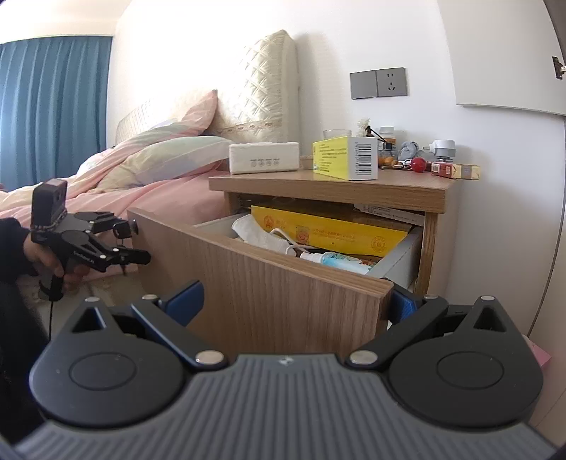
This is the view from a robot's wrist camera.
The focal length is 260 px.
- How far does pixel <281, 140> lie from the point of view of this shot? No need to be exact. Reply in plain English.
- I'd estimate 31 inches.
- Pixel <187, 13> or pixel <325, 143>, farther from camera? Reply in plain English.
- Pixel <187, 13> is the farther one.
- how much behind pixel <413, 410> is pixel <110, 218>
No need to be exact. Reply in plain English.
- 13 inches farther.
